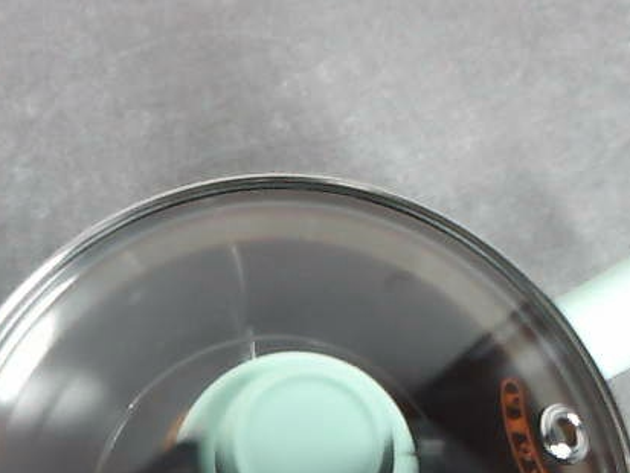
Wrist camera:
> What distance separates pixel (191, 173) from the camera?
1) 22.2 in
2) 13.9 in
2) 13.9 in
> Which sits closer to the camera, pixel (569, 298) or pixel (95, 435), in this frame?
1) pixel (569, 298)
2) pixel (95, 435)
2) pixel (95, 435)
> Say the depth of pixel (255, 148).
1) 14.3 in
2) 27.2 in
1) 14.3 in
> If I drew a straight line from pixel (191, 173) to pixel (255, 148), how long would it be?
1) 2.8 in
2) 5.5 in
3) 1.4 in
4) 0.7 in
3) 1.4 in
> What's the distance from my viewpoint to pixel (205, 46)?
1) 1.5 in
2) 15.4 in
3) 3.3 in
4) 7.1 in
2) 15.4 in
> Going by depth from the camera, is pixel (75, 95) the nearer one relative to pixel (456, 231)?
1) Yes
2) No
2) No
